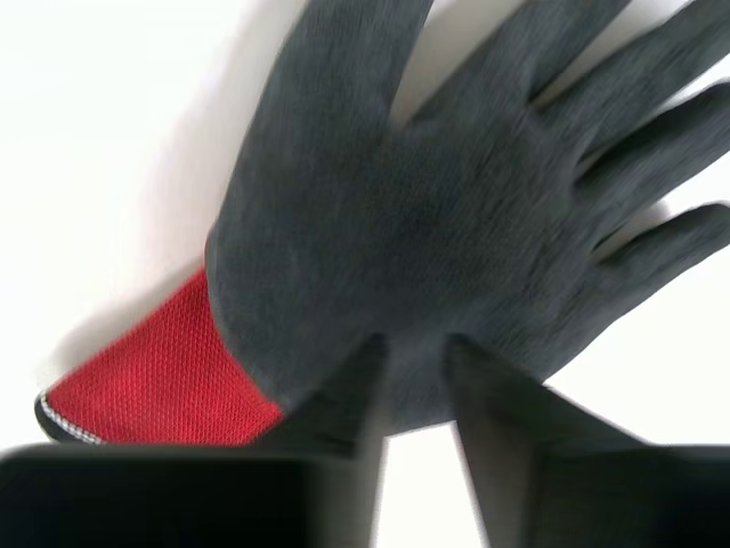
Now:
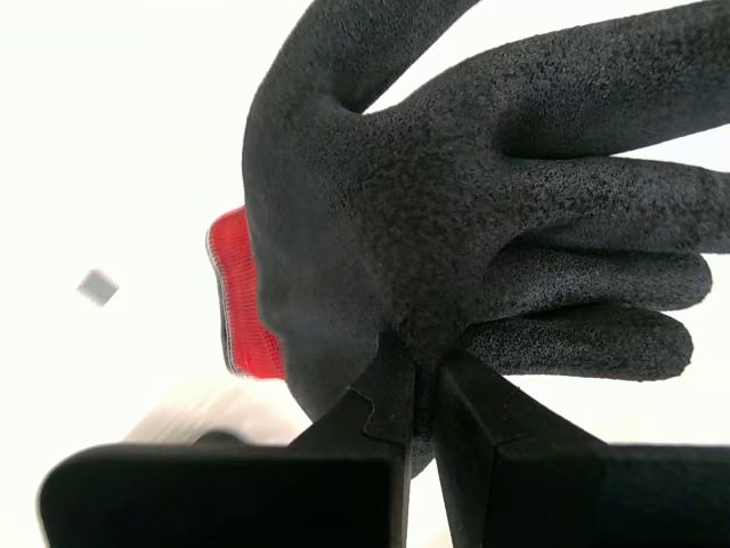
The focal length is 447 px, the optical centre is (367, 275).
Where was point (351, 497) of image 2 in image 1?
on the gripper
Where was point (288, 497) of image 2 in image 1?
on the gripper
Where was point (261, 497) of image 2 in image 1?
on the gripper
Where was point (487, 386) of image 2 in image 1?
on the gripper
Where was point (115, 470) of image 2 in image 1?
on the gripper
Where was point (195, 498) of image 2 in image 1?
on the gripper
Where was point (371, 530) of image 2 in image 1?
on the gripper
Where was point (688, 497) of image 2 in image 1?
on the gripper
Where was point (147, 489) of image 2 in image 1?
on the gripper
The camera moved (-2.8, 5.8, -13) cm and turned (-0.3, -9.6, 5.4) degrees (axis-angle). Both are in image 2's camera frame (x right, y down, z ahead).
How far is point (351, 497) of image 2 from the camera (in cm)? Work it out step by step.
In image 1: it moves with the camera, so can't triangulate
Depth ≈ 3.4 cm
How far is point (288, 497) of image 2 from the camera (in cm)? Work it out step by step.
In image 1: it moves with the camera, so can't triangulate
Depth ≈ 3.4 cm
